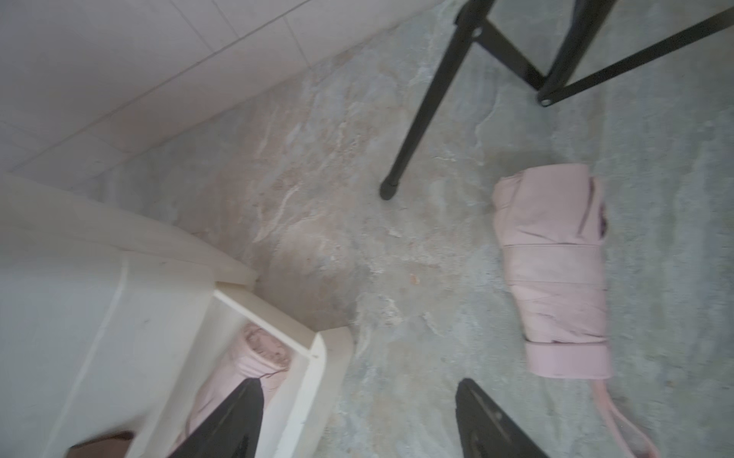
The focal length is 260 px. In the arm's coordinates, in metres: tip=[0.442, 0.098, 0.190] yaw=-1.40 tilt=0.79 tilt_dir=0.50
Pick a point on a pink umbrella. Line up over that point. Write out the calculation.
Pink umbrella: at (549, 201)
Going straight down, the gripper lands at: (411, 344)
Offset right in the picture: about 0.119 m
Offset up in the picture: about 0.108 m
Picture right, in the arm's axes = (cos(yaw), sin(yaw)) = (cos(-1.40), sin(-1.40)) = (0.170, -0.985)
Picture up, in the arm's axes = (-sin(yaw), cos(yaw)) = (0.985, 0.170)
Move = offset right * picture right + offset up * picture up = 0.119 * (0.170, -0.985) + 0.108 * (0.985, 0.170) = (0.127, -0.099) m
New position = tip + move = (0.442, 0.098) + (0.127, -0.099) = (0.569, -0.001) m
Distance to move = sqrt(0.127^2 + (-0.099)^2) = 0.161 m
Lined up before moving (within 0.02 m)? 0.161 >= 0.02, so no
